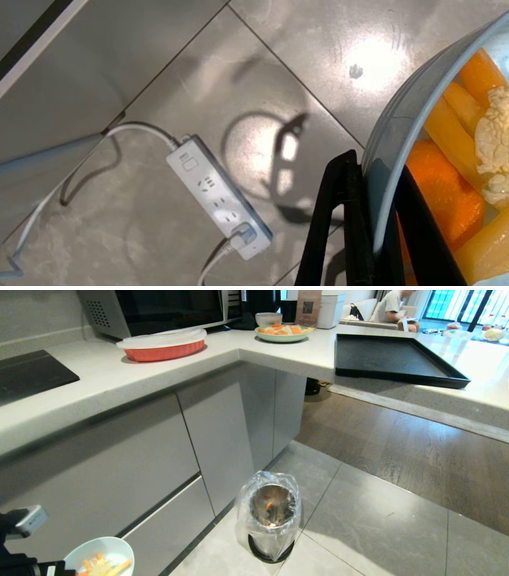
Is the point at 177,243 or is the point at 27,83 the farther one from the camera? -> point at 177,243
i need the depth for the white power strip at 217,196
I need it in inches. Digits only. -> 28.9
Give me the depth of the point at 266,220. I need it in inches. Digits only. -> 30.1
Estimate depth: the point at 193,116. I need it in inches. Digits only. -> 29.6
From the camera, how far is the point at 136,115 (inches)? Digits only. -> 29.9
